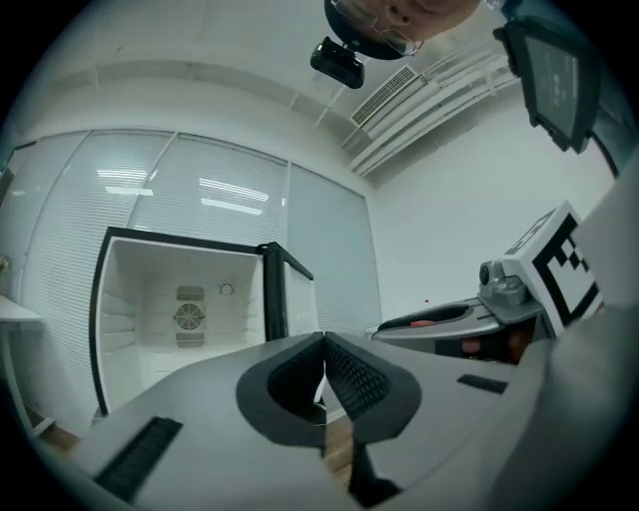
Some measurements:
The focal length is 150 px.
| closest between the spot at pixel column 205, row 237 and the spot at pixel column 358, row 218 | the spot at pixel column 205, row 237 |
| closest between the spot at pixel column 329, row 241 and the spot at pixel column 216, row 337 | the spot at pixel column 216, row 337 |
| closest between the spot at pixel column 263, row 296 and the spot at pixel column 442, row 173 | the spot at pixel column 263, row 296 |
| viewer distance to the spot at pixel column 435, row 288 | 1.26 m |
